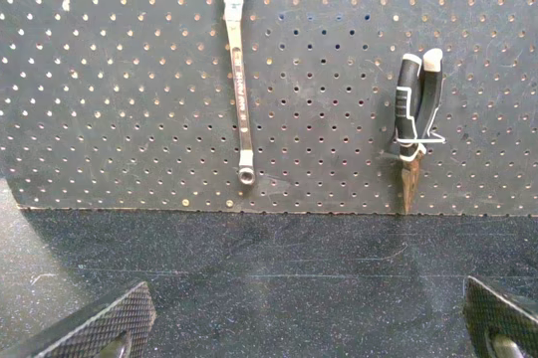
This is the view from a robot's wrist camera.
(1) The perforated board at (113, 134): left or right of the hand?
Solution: I'd say left.
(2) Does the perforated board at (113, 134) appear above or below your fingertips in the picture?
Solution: The perforated board at (113, 134) appears above the fingertips in the picture.
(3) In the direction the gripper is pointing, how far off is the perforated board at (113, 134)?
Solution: Roughly 24.8 cm.
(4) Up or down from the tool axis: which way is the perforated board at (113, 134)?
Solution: Move the gripper down.
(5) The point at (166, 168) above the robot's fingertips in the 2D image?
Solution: Yes.
